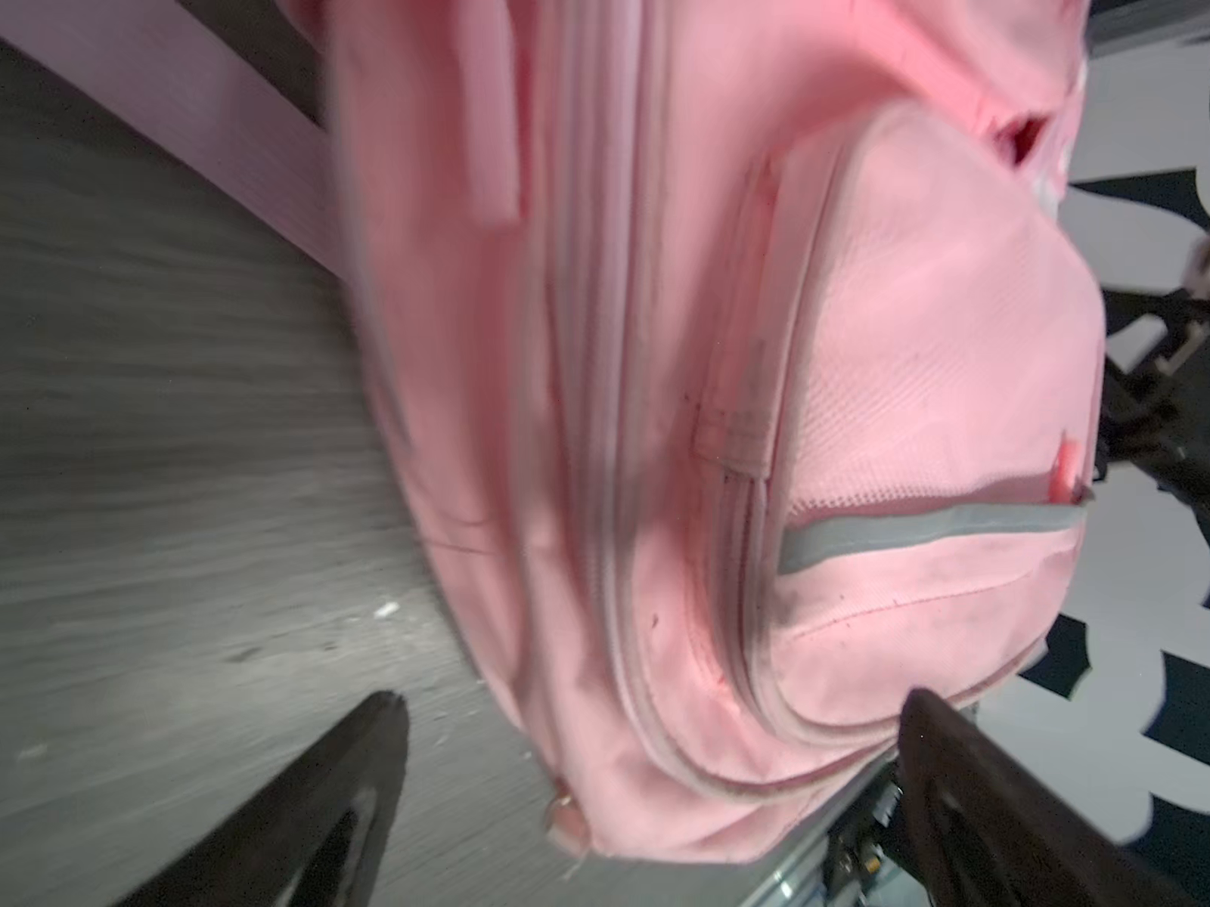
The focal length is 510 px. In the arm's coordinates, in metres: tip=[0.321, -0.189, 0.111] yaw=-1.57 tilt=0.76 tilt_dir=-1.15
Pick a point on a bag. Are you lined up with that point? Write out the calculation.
Bag: at (726, 300)
Spot straight below the gripper: (441, 559)
Gap right in the picture ~ 0.027 m
Gap up in the picture ~ 0.073 m
Picture right, in the arm's axes = (cos(yaw), sin(yaw)) = (cos(-1.57), sin(-1.57)) = (0.001, -1.000)
Picture up, in the arm's axes = (-sin(yaw), cos(yaw)) = (1.000, 0.001)
Move = gap right * picture right + gap up * picture up = 0.027 * (0.001, -1.000) + 0.073 * (1.000, 0.001) = (0.073, -0.027) m
New position = tip + move = (0.321, -0.189) + (0.073, -0.027) = (0.394, -0.216) m
Distance to move = sqrt(0.073**2 + (-0.027)**2) = 0.078 m
Lined up (within 0.02 m)? 0.078 >= 0.02, so no
